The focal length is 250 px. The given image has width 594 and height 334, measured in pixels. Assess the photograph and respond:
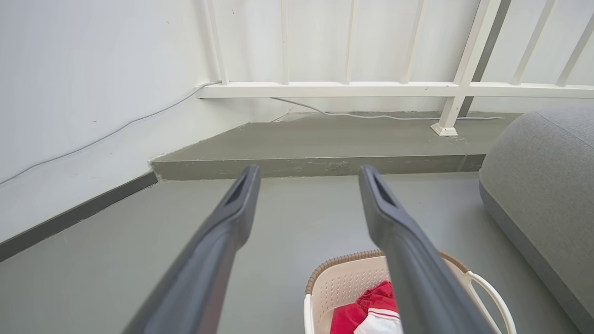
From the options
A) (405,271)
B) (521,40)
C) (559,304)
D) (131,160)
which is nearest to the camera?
(405,271)

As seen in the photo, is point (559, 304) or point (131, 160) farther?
point (131, 160)

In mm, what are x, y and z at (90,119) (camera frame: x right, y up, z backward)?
(-525, 122, -612)

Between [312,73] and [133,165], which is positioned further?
[312,73]

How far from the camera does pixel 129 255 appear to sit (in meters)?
0.612

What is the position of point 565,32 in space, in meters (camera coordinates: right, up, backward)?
(0.976, 0.485, -0.799)

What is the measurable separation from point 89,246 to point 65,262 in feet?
0.191

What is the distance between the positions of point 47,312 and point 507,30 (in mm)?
1630

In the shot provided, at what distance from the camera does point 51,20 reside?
0.480 m

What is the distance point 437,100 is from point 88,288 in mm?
1343

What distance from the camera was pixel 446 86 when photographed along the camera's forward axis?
0.802 metres

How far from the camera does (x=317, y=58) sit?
98.6cm

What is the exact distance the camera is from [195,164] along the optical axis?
0.796 metres

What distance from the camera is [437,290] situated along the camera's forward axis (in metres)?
0.058

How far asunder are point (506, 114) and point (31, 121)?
164.8cm

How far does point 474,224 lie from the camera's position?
2.199ft

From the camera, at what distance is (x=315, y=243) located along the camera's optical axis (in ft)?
2.079

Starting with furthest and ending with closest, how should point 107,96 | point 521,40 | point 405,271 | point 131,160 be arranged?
point 521,40, point 131,160, point 107,96, point 405,271

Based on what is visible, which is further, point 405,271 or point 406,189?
point 406,189

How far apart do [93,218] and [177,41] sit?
0.563 meters

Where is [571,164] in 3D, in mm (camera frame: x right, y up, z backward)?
(507, 4, -422)

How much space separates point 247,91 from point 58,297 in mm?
699

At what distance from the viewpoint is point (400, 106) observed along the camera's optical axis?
1089 mm
